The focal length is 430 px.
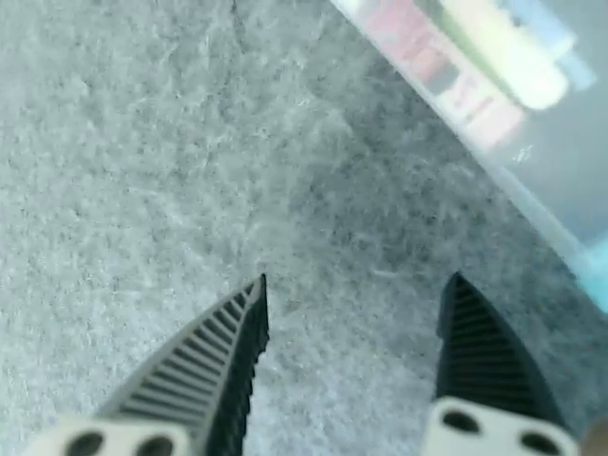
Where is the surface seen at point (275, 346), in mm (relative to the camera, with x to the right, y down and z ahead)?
(-12, 49, 181)

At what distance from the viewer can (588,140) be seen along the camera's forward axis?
12.3 centimetres

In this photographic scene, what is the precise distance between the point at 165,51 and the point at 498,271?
0.16m

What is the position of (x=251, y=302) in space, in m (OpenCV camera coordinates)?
(-0.014, 0.019, 0.115)

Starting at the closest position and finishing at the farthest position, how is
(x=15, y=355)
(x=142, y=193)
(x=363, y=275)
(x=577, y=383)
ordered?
1. (x=577, y=383)
2. (x=363, y=275)
3. (x=142, y=193)
4. (x=15, y=355)

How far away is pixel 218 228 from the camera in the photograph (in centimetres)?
18.8

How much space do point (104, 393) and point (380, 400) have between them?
0.536ft

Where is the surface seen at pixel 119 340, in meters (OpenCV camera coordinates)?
(-0.098, 0.058, 0.228)

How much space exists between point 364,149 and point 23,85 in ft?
0.69

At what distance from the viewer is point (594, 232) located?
0.411 feet

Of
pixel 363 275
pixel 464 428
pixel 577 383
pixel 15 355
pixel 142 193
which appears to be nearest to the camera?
pixel 464 428

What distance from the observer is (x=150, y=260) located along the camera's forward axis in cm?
21.1

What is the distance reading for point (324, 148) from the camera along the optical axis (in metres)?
0.16

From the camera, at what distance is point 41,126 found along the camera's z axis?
0.24 meters

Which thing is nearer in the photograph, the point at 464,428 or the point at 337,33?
the point at 464,428

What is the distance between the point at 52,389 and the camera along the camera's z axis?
266 millimetres

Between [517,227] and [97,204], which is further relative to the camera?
[97,204]

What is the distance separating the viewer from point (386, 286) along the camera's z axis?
0.16 metres

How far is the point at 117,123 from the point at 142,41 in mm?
41

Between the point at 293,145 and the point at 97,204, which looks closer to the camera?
the point at 293,145

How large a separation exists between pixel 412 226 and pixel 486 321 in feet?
0.17

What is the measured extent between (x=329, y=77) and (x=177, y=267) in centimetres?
11.0

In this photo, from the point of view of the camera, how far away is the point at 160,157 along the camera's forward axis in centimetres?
20.0
